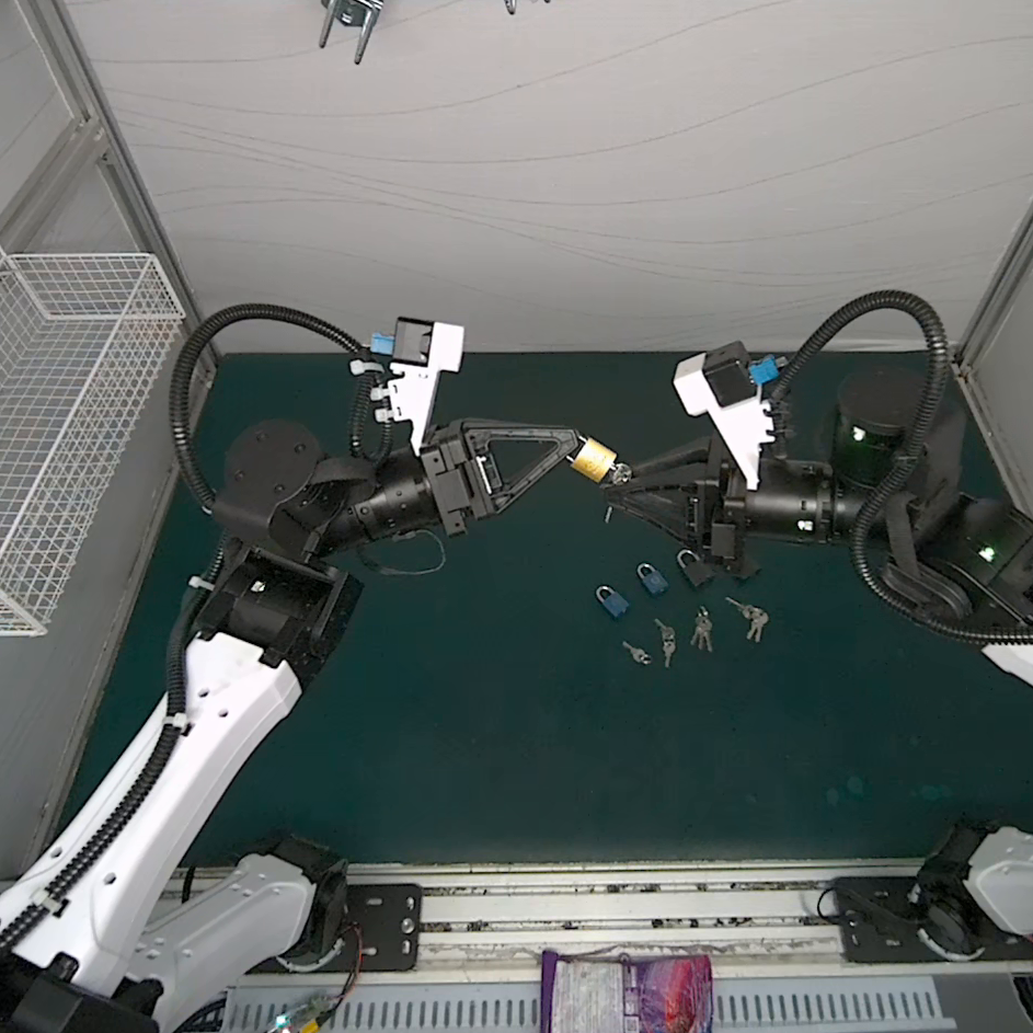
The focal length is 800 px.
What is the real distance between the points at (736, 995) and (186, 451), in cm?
67.8
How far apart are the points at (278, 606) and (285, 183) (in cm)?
69.7
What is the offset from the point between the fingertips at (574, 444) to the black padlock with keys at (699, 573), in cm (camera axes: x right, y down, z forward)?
16.3, 16.9, 43.0
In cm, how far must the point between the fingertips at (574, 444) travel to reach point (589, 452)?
1.3
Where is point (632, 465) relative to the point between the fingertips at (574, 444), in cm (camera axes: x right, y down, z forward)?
4.2, 1.5, 1.0
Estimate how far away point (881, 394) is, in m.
0.485
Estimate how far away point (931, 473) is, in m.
0.463
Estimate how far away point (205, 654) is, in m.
0.490
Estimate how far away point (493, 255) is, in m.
1.128
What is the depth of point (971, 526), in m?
0.494
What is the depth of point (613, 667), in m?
0.930
